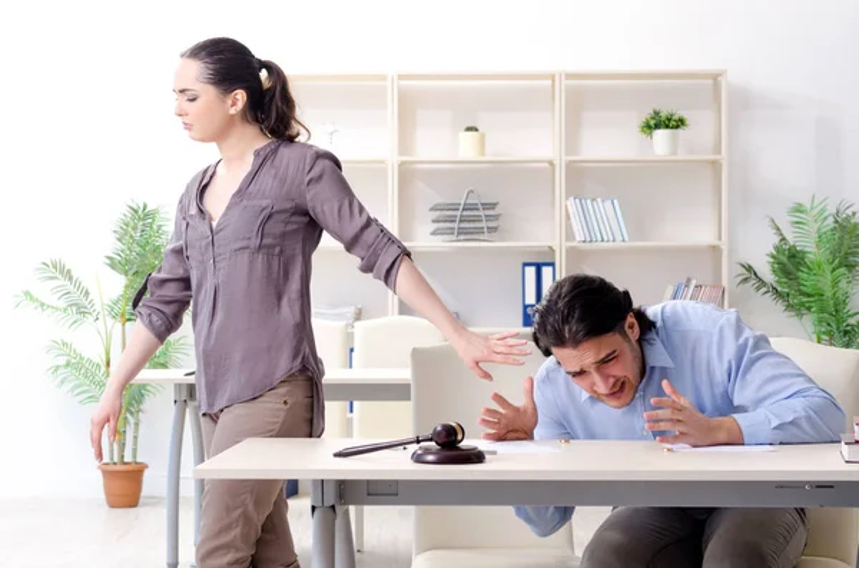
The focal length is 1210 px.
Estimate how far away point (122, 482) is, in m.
5.695
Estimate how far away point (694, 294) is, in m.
5.703
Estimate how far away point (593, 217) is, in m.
5.676
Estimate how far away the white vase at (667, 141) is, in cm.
571.5
